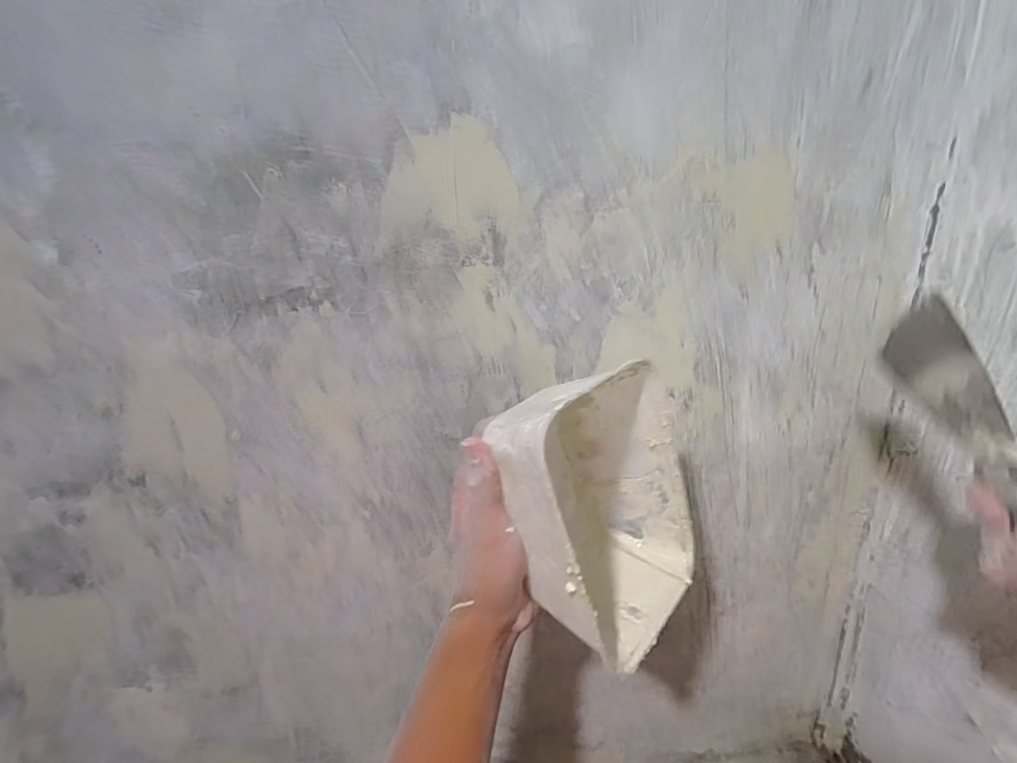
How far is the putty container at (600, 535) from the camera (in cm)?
31.1
